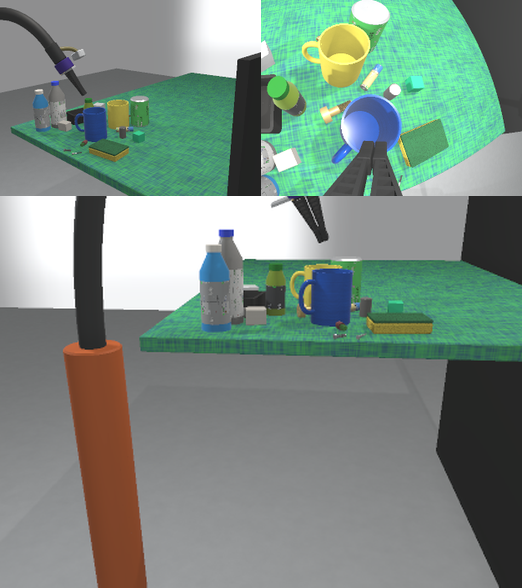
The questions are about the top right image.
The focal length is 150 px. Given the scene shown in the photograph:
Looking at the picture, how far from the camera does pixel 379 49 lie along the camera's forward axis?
345 mm

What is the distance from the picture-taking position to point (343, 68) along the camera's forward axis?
211mm

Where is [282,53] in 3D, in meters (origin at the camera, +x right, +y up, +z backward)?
(-0.247, 0.109, -0.255)

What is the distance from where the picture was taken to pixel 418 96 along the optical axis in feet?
1.14

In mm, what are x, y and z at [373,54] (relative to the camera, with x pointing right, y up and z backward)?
(-41, 104, -336)

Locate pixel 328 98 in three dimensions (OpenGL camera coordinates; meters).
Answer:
(-0.126, 0.001, -0.270)

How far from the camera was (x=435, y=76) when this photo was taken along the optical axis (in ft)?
1.28

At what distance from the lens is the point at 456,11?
58.6cm

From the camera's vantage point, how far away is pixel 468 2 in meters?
0.54

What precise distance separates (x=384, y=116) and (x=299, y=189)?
0.22 m

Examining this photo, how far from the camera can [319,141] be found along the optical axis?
241mm

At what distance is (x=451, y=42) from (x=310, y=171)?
56.4 cm

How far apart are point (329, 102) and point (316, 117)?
4.0cm

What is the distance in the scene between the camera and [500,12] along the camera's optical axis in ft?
1.34

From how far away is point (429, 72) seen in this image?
1.260 ft
